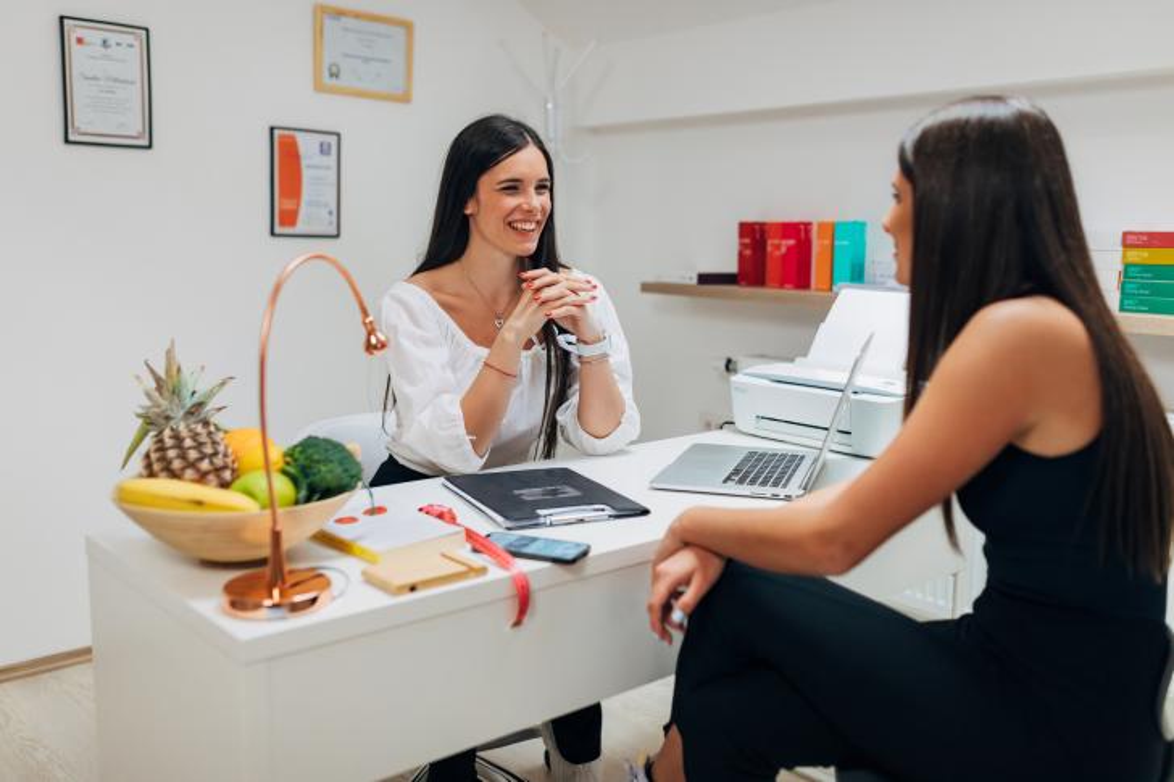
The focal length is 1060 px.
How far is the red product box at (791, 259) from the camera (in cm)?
324.6
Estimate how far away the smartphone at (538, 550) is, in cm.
142.1
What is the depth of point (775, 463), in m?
1.890
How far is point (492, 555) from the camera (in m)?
1.379
